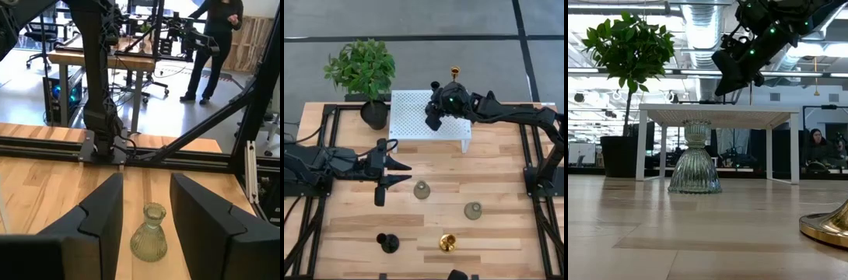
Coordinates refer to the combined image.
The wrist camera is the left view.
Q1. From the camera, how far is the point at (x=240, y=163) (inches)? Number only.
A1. 27.9

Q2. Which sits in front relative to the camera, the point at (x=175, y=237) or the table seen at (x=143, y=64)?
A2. point at (x=175, y=237)

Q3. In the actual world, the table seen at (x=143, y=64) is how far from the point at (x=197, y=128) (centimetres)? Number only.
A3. 131.2

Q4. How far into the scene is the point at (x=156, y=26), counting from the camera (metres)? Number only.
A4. 2.104

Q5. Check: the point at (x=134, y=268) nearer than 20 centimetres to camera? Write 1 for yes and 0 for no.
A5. 0

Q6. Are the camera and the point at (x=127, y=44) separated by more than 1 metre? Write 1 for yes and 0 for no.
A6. 1

